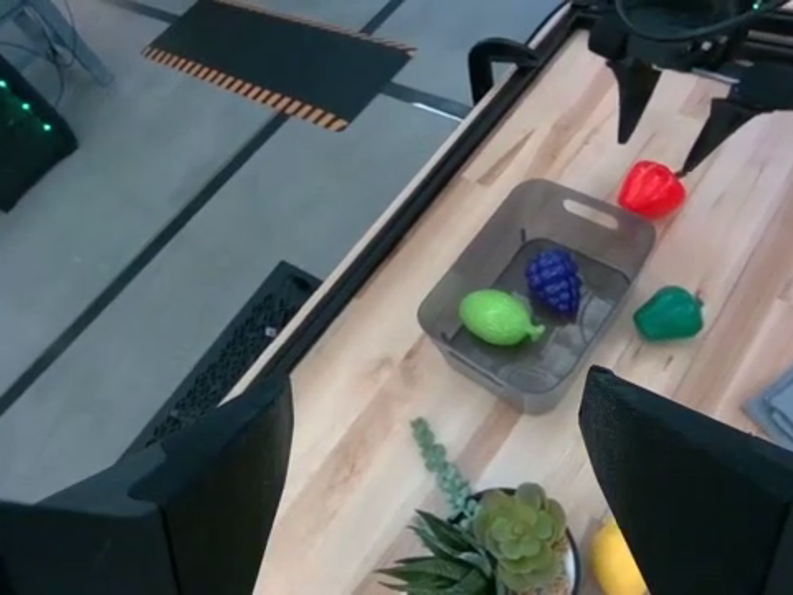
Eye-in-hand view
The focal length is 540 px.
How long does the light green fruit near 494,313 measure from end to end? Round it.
Probably 0.08m.

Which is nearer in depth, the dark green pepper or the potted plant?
Closer: the potted plant

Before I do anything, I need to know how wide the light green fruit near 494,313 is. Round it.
I'd say 0.05m.

